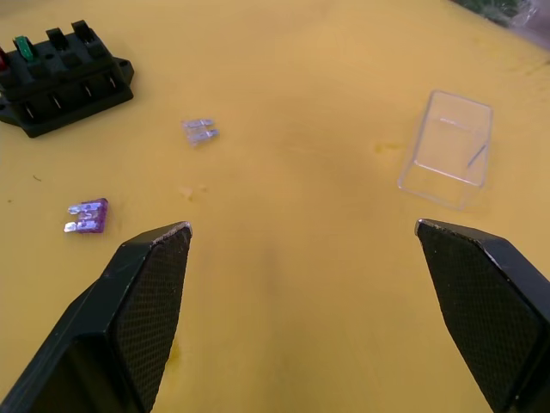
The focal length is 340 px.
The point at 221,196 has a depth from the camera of 17.9 cm.
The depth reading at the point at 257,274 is 15.1 cm.
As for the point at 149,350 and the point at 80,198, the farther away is the point at 80,198.
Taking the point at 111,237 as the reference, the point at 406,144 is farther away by 4.2 cm.
